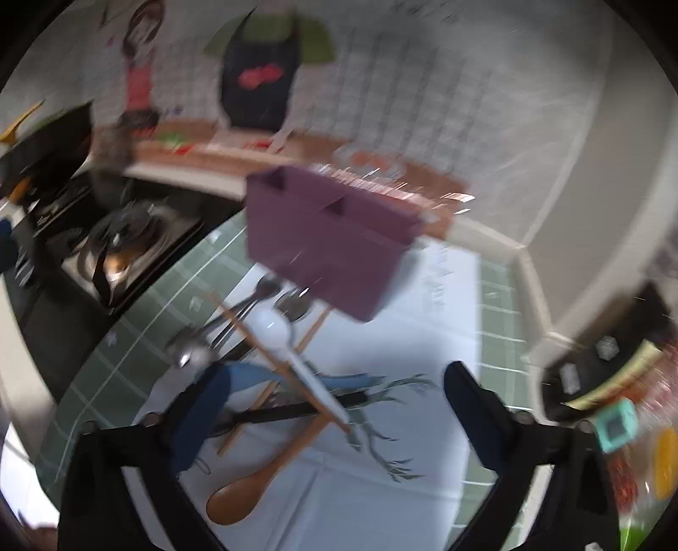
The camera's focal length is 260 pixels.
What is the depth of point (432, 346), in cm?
28.3
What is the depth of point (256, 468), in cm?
16.7
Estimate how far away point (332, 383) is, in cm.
23.0
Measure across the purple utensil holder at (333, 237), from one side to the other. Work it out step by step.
Physical size: about 12.8 cm
Edges: (292, 281), (344, 184)
Apparent size = sqrt((344 - 292)^2 + (281 - 184)^2) = 110 px
